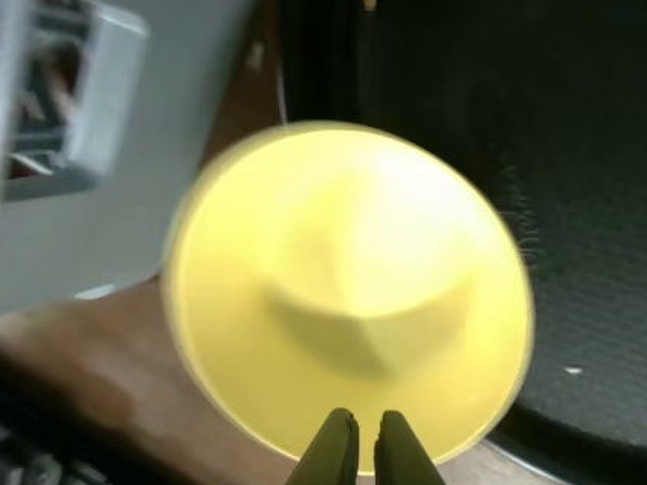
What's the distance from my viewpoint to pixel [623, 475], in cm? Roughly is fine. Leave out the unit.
20
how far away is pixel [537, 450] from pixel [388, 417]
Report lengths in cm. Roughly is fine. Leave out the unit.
16
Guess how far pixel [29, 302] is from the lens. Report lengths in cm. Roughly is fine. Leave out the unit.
18
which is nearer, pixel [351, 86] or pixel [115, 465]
pixel [351, 86]
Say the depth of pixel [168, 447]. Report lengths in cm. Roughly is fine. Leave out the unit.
29
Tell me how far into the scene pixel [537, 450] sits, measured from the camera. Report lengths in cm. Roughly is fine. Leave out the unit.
21
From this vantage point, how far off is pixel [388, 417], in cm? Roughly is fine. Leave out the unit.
9
